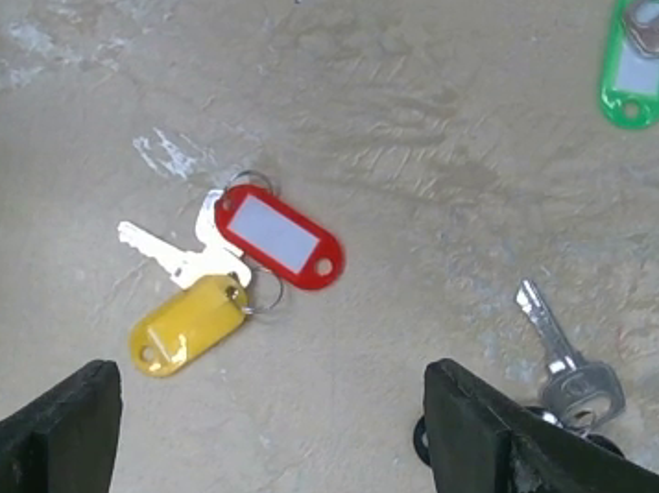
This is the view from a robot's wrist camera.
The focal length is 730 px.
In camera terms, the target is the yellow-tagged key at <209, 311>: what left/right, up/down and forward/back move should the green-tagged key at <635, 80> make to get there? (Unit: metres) left: 0.141 metres, then down: 0.076 metres, then forward: 0.019 metres
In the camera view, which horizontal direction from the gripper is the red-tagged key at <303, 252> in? right
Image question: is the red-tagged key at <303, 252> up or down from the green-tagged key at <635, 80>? down
